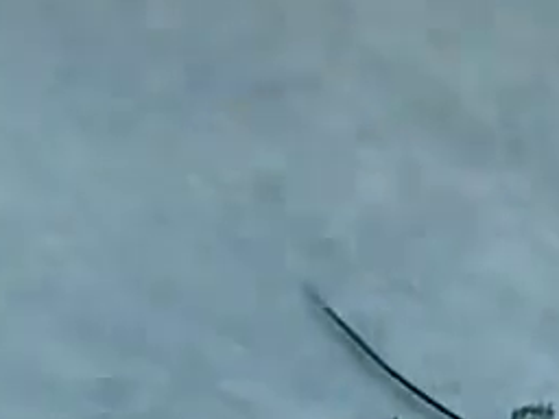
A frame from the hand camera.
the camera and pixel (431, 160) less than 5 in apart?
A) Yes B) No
B

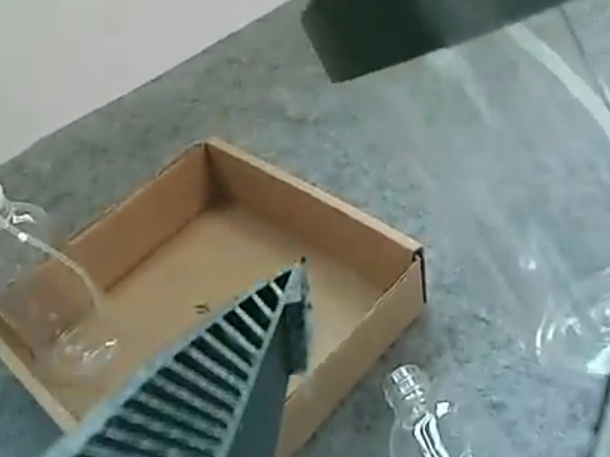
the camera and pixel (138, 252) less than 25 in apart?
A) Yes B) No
A

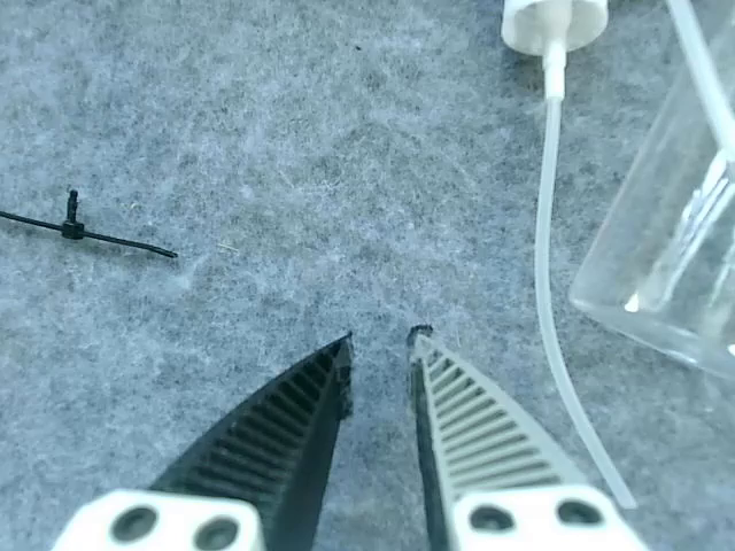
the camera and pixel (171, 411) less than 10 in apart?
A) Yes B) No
A

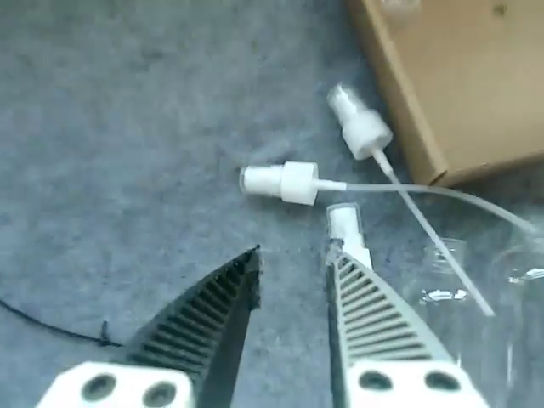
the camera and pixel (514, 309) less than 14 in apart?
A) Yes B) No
A

